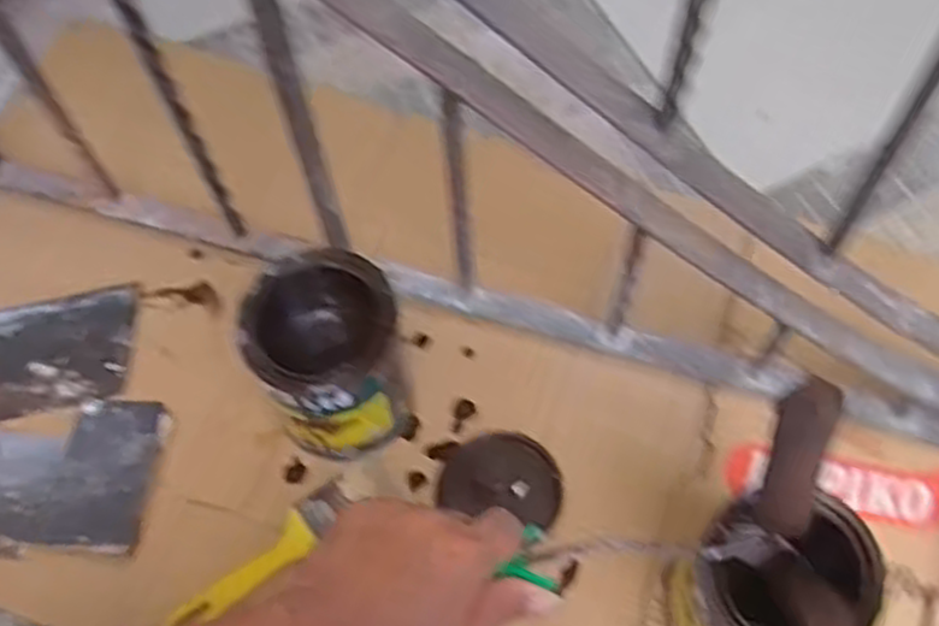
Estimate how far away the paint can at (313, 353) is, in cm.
63.6
